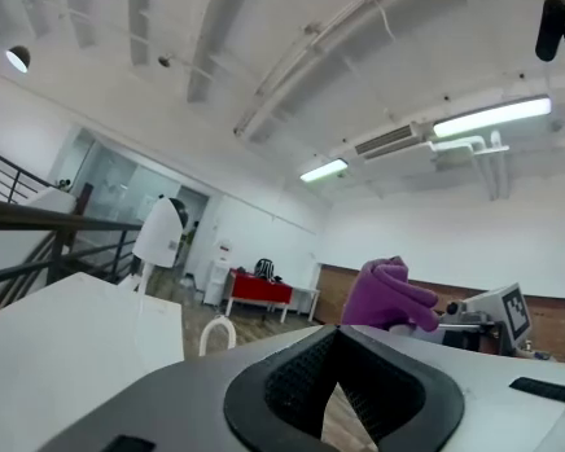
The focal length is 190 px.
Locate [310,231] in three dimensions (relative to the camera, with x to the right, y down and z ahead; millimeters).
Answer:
(750, 141, 5353)

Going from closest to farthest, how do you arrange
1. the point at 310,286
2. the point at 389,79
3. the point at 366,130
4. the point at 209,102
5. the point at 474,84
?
the point at 474,84, the point at 389,79, the point at 366,130, the point at 209,102, the point at 310,286

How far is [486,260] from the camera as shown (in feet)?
5.891

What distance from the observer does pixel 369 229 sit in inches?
157.64

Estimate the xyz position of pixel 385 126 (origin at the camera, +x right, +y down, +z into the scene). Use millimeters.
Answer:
(1516, -1591, 2576)

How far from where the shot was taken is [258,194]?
15.777 ft

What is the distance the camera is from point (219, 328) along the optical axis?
288.8 centimetres

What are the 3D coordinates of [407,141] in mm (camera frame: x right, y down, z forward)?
(1443, -1048, 1936)

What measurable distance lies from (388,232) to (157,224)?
13.045ft

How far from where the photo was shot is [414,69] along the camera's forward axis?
1.598 meters

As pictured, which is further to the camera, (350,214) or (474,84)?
(350,214)

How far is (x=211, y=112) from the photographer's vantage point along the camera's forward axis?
4352 millimetres

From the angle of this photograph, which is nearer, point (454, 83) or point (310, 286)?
point (454, 83)

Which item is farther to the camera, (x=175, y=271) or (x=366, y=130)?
(x=175, y=271)

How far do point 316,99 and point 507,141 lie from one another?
2.913m

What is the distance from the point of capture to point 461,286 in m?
2.020

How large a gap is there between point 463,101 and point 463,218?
180.6 centimetres

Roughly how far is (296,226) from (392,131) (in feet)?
11.551

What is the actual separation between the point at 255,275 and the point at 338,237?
2221 mm

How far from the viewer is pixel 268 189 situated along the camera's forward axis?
16.112 ft

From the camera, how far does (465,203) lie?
2297 millimetres

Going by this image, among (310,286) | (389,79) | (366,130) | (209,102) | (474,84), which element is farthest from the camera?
(310,286)

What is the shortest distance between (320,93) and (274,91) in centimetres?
72.1
